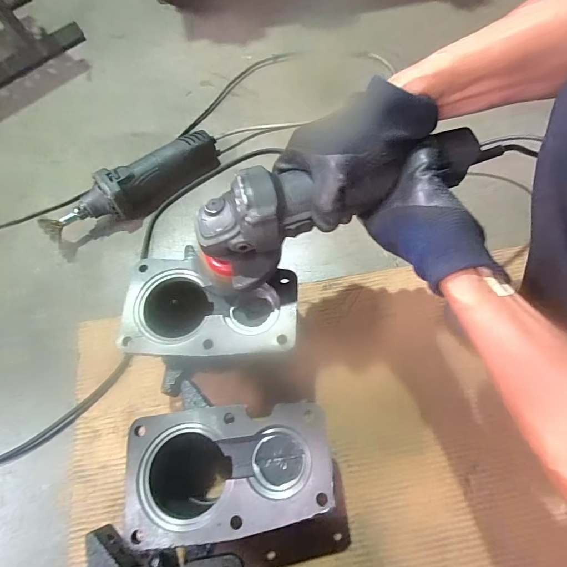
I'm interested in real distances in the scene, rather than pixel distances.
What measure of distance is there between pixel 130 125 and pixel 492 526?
0.824 metres

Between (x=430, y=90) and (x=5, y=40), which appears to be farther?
(x=5, y=40)

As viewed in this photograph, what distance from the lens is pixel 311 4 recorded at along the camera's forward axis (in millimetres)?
911

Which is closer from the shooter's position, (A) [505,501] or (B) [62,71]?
(A) [505,501]

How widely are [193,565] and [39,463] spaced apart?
0.900 ft

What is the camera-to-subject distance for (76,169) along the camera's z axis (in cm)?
62.3

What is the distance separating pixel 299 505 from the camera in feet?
1.042

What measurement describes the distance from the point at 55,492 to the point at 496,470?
1.757 ft

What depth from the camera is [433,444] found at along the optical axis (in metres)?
0.453

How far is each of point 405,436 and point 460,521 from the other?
105 mm

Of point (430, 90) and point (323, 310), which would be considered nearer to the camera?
point (430, 90)

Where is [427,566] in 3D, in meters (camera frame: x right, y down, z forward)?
(0.162, 0.318, 0.405)

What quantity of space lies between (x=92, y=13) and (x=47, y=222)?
0.595 meters

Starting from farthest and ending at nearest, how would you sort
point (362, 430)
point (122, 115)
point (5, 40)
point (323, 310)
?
point (5, 40) > point (122, 115) > point (323, 310) > point (362, 430)

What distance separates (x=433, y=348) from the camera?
48.3 centimetres

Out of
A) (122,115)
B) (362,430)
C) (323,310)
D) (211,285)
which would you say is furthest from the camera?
(122,115)

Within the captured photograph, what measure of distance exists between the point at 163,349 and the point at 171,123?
0.496 meters

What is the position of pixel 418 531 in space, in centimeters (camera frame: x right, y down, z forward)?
(15.7, 28.8, 41.8)

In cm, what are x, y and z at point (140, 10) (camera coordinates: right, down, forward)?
(-33.5, -63.9, 84.4)

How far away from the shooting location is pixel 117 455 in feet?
1.470

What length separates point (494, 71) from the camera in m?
0.273

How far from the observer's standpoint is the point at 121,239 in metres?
0.577

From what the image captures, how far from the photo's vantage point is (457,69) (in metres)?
0.270
